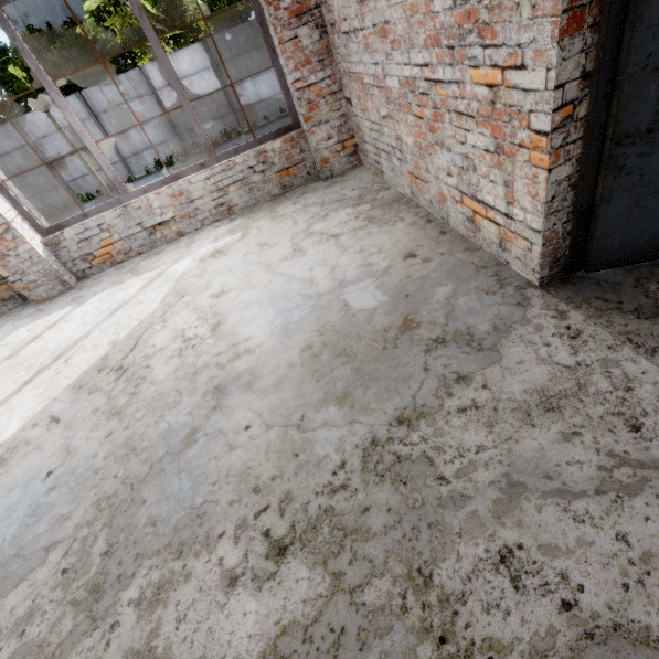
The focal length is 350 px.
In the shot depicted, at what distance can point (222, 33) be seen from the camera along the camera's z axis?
14.9 meters

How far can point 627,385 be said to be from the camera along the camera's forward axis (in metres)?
1.71

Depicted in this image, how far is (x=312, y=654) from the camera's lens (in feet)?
4.53

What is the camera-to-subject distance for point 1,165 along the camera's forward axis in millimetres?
15684

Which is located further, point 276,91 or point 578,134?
point 276,91

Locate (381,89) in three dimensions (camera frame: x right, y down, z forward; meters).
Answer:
(0.50, -2.33, 3.36)

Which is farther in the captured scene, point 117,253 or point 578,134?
point 117,253

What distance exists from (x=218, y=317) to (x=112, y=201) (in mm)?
2958

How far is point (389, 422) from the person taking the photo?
1979 millimetres

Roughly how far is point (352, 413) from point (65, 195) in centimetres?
2001

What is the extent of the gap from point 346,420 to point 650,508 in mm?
1353

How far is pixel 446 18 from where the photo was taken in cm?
207

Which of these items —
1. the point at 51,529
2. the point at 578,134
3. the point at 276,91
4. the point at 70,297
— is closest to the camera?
the point at 578,134

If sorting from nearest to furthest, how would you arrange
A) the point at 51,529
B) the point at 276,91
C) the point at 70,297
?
the point at 51,529 < the point at 70,297 < the point at 276,91

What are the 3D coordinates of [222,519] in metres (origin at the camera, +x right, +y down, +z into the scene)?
(-0.56, 0.99, 1.88)

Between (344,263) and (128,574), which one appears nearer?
(128,574)

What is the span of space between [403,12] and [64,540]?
4076 mm

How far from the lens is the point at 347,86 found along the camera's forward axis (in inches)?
167

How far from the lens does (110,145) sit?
638 inches

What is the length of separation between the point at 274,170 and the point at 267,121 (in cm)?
1411

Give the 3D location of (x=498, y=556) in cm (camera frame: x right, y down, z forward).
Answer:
(66, 89, 141)

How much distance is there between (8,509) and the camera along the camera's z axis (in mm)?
2421

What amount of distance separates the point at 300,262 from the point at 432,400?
212cm
